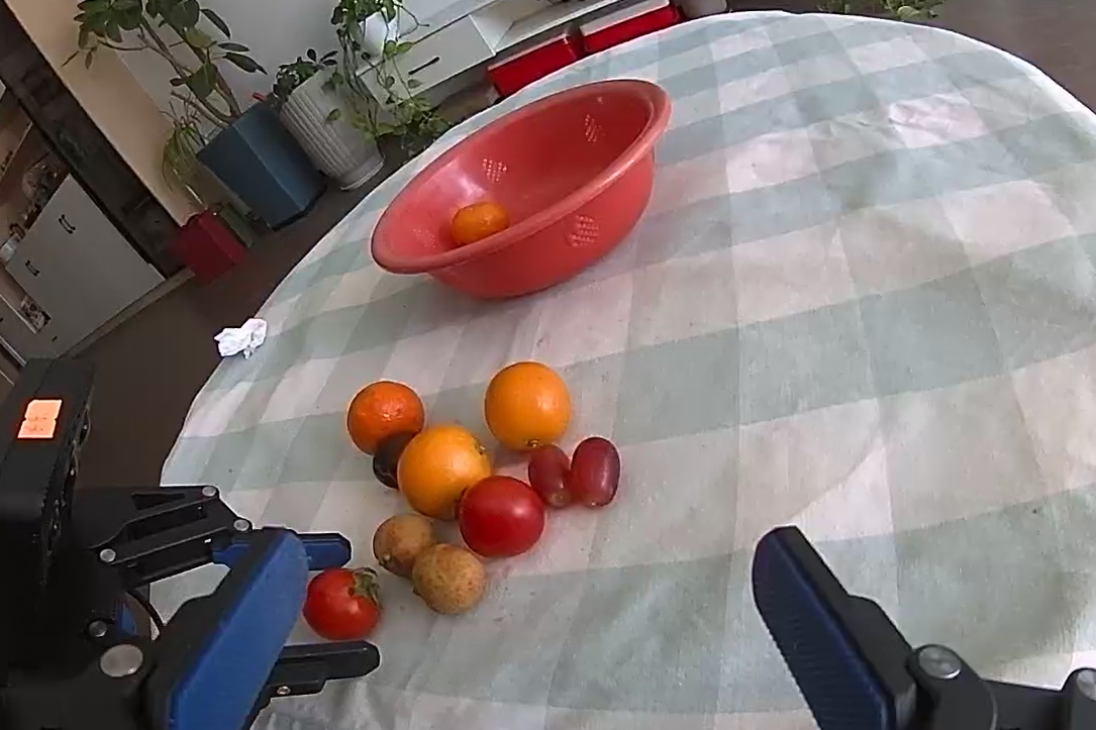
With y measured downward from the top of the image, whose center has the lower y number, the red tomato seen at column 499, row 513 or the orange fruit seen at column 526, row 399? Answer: The orange fruit
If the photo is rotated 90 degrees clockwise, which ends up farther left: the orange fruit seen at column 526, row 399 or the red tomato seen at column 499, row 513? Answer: The red tomato
